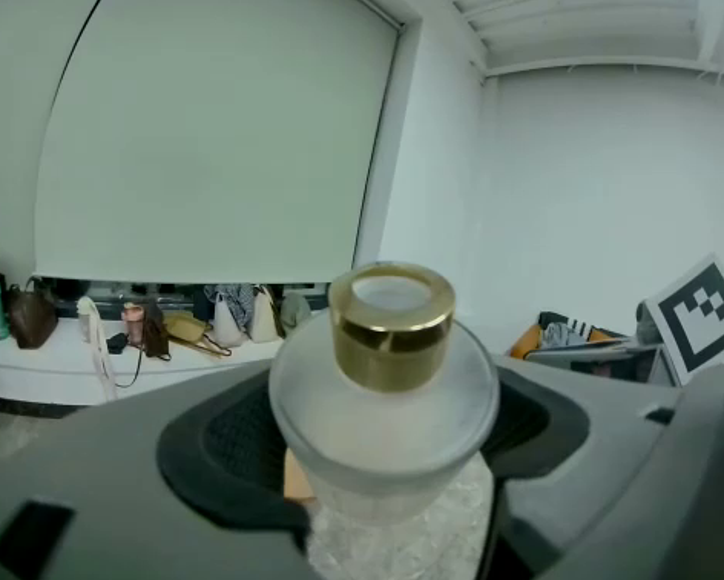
Depth of the frosted container from the viewer? around 7.8 cm
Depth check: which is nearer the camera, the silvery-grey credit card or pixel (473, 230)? not in frame
depth from camera for pixel (388, 46) around 110.0 cm
